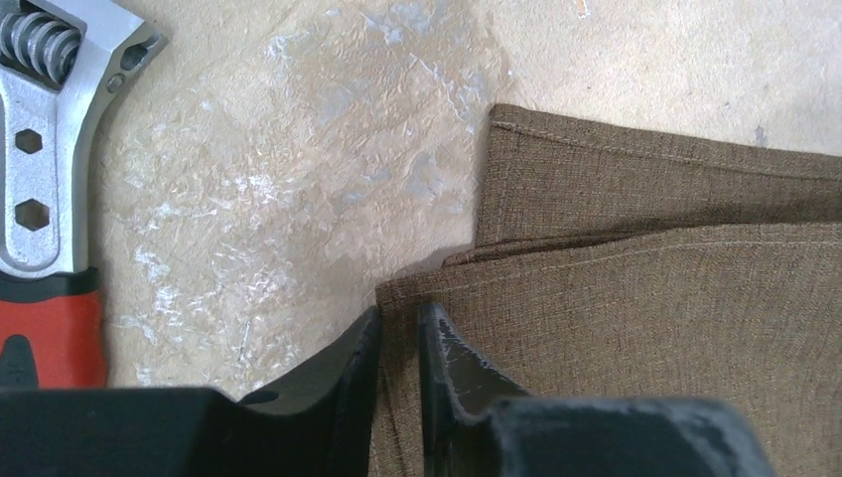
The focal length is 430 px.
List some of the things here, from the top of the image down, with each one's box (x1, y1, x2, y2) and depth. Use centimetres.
1. red adjustable wrench: [0, 0, 165, 388]; 11.6 cm
2. brown cloth napkin: [371, 105, 842, 476]; 16.1 cm

